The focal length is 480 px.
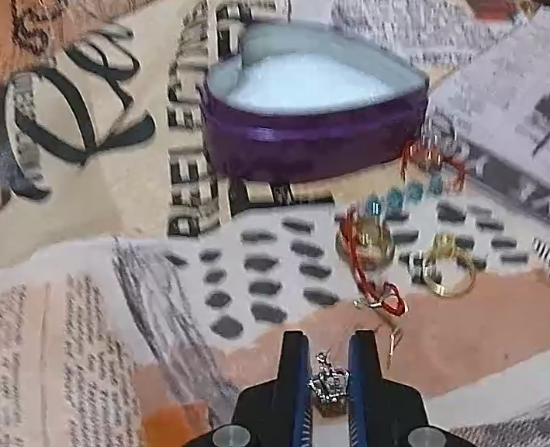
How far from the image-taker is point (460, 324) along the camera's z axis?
141 millimetres

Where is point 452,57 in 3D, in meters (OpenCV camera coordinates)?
(0.113, -0.109, 0.280)

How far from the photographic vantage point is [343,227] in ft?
0.584

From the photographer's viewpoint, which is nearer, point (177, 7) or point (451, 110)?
point (451, 110)

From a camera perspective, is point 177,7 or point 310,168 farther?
point 177,7

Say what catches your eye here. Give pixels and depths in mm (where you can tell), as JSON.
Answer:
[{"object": "red cord", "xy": [358, 270]}, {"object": "small silver charm", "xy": [328, 392], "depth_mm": 125}, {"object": "purple heart-shaped tin", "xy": [311, 123], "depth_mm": 183}]

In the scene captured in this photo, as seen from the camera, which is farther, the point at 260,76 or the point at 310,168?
the point at 260,76

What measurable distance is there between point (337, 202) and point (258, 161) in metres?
0.035

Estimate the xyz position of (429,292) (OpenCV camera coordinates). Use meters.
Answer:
(0.052, 0.023, 0.154)

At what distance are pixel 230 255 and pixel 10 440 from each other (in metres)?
0.102

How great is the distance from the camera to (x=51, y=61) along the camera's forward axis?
10.88 inches

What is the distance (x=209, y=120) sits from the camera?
0.621 ft

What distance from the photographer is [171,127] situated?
238 mm

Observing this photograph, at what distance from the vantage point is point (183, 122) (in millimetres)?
242

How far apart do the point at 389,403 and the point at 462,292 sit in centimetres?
7.6

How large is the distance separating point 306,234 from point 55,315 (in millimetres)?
98

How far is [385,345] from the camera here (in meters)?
0.140

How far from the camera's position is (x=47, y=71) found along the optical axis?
270mm
